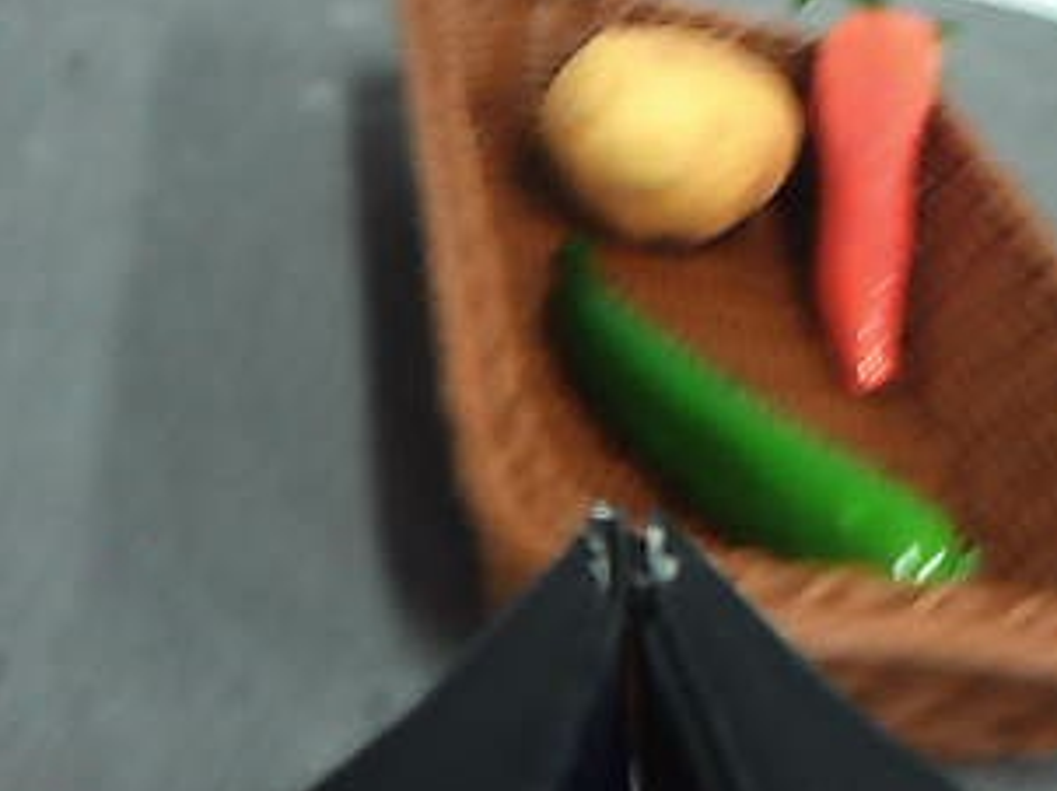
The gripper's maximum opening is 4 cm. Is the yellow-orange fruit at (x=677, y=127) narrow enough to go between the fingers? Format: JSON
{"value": false}
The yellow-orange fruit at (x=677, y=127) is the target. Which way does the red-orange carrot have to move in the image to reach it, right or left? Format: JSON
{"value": "left"}
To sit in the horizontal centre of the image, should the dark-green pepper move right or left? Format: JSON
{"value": "left"}
